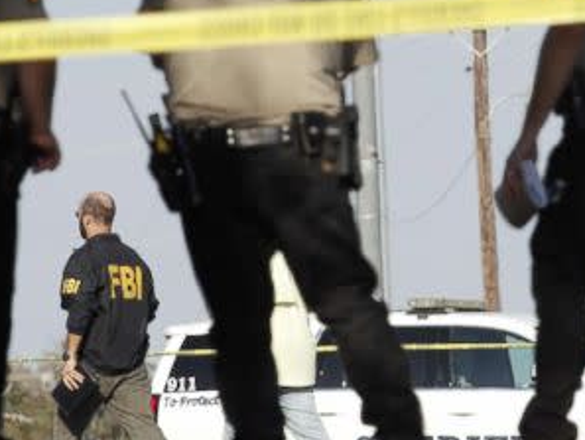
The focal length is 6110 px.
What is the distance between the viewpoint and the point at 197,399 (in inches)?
1580

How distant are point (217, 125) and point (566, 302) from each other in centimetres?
116

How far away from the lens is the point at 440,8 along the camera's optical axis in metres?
16.4

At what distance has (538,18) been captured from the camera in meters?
16.2

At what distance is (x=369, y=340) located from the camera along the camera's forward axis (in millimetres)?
17834

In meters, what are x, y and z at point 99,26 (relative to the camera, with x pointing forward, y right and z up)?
(16.60, -0.52, 0.52)

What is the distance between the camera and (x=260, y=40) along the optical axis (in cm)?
1648

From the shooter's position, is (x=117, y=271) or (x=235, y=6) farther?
(x=117, y=271)

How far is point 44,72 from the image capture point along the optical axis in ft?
58.8

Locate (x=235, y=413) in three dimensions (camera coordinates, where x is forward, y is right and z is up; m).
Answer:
(18.63, -0.17, -0.59)

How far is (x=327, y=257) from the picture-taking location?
17.8 meters

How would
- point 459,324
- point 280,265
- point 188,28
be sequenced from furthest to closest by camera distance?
point 459,324
point 280,265
point 188,28

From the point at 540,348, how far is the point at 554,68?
37.3 inches

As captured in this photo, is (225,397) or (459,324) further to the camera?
(459,324)

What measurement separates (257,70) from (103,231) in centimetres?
1592

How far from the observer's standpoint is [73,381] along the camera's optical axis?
34058 millimetres

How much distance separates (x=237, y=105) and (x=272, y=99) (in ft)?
0.35

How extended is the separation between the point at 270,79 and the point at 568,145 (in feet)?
3.01

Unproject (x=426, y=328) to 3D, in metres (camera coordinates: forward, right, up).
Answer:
(40.49, 0.89, -0.72)

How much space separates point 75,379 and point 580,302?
16143 millimetres

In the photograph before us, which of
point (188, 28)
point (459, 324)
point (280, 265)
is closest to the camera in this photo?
point (188, 28)

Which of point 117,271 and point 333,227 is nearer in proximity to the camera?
point 333,227

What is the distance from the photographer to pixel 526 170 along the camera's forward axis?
17945 mm
